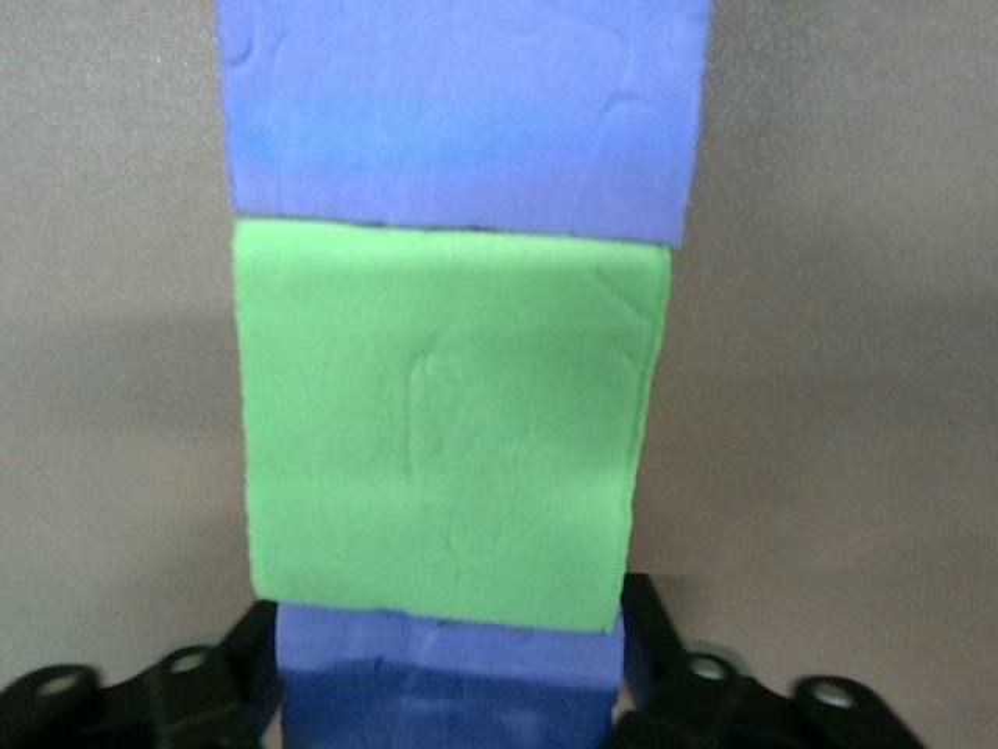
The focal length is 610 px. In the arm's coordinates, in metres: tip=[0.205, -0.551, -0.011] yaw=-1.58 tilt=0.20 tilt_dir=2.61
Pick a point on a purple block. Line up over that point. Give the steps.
Purple block: at (510, 116)
Going straight down, the gripper lands at: (465, 609)
Gap right in the picture ≈ 0.020 m
Gap up in the picture ≈ 0.115 m
Picture right, in the arm's axes = (cos(yaw), sin(yaw)) = (cos(-1.58), sin(-1.58)) = (-0.009, -1.000)
Picture up, in the arm's axes = (-sin(yaw), cos(yaw)) = (1.000, -0.009)
Move = gap right * picture right + gap up * picture up = 0.020 * (-0.009, -1.000) + 0.115 * (1.000, -0.009) = (0.115, -0.021) m
Goal = tip + move = (0.205, -0.551) + (0.115, -0.021) = (0.320, -0.572) m
Distance to move = sqrt(0.115^2 + (-0.021)^2) = 0.117 m
Lined up to begin with (within 0.02 m)? 0.117 >= 0.02, so no
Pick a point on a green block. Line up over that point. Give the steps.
Green block: at (445, 383)
Going straight down, the gripper lands at: (465, 609)
Gap right in the picture ≈ 0.010 m (measured parallel to the ground, though from here the point appears left of the landing spot)
Gap up in the picture ≈ 0.080 m
Picture right, in the arm's axes = (cos(yaw), sin(yaw)) = (cos(-1.58), sin(-1.58)) = (-0.009, -1.000)
Picture up, in the arm's axes = (-sin(yaw), cos(yaw)) = (1.000, -0.009)
Move = gap right * picture right + gap up * picture up = 0.010 * (-0.009, -1.000) + 0.080 * (1.000, -0.009) = (0.080, -0.011) m
Goal = tip + move = (0.205, -0.551) + (0.080, -0.011) = (0.285, -0.562) m
Distance to move = sqrt(0.080^2 + (-0.011)^2) = 0.081 m
Lined up to begin with (within 0.02 m)? 0.081 >= 0.02, so no
